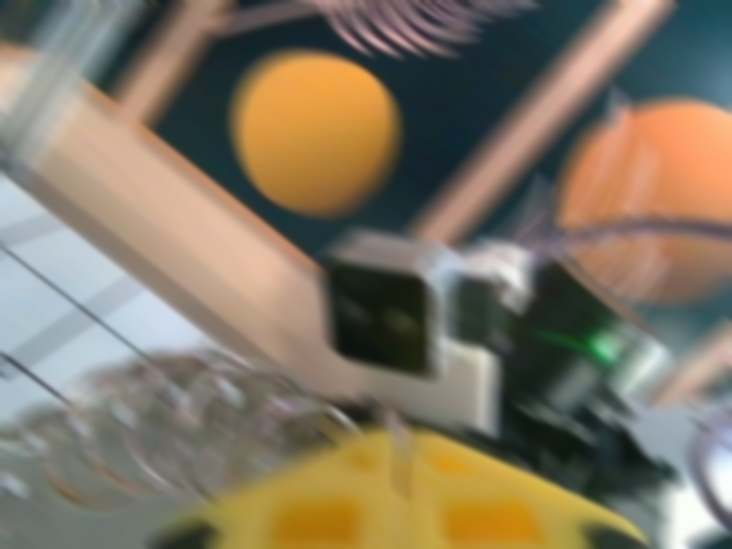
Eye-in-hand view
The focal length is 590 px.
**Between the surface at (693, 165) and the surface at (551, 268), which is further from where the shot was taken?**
The surface at (693, 165) sits farther back.

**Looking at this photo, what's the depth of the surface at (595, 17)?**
58.6 cm.

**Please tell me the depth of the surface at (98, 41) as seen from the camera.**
Approximately 62.7 cm.

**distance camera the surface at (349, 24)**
It's about 61.2 cm away.

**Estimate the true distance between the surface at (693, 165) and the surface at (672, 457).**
Around 43.5 cm, point to point.

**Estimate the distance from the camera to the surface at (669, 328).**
68.1 cm, roughly.

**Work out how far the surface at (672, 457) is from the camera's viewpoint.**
Its depth is about 29.9 cm.

